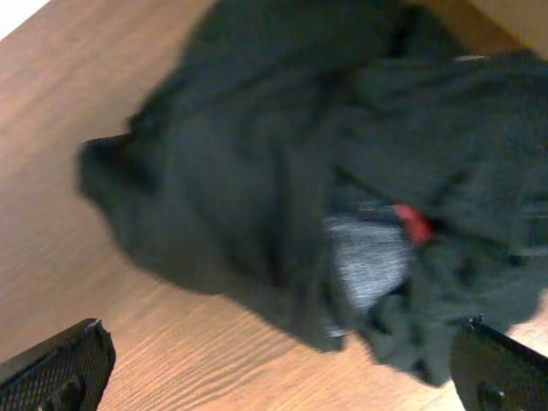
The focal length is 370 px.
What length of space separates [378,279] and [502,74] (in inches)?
4.11

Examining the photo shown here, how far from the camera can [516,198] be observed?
14.4 centimetres

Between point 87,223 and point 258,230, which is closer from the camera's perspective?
point 258,230

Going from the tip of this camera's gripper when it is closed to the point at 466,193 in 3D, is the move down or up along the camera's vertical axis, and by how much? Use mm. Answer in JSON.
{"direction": "up", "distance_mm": 39}

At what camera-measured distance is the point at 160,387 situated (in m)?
0.268

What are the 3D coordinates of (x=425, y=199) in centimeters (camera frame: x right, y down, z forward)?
(6.5, -0.3, 15.8)

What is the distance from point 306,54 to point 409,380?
0.692 feet

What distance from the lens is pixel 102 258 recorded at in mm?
302

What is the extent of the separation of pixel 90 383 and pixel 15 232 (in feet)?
0.985

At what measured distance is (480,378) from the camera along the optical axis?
8.2 cm

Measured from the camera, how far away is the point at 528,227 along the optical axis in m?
0.142

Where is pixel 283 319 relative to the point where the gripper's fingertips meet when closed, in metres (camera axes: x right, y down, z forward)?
(0.005, 0.035, 0.132)

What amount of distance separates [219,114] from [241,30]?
65 mm

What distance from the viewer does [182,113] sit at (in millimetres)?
216

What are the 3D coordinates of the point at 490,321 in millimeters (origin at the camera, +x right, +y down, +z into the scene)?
(101, 54, 171)

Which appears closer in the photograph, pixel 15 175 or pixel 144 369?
pixel 144 369

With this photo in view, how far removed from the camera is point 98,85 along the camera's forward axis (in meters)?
0.345

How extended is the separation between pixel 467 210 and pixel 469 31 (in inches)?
7.99

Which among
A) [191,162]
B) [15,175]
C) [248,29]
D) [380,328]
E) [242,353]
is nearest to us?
[380,328]

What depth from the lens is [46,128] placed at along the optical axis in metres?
0.346

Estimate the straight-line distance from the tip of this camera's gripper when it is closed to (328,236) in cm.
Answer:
8.9

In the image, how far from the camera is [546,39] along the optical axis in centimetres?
26.3

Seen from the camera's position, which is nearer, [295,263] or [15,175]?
[295,263]

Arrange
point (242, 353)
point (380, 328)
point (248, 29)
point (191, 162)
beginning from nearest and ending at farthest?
point (380, 328) → point (191, 162) → point (248, 29) → point (242, 353)

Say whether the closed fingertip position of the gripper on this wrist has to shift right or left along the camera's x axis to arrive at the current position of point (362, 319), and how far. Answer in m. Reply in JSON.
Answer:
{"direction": "right", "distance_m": 0.042}

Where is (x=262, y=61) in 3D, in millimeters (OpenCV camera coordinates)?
(-7, -84, 214)

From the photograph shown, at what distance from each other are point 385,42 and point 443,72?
5.6 centimetres
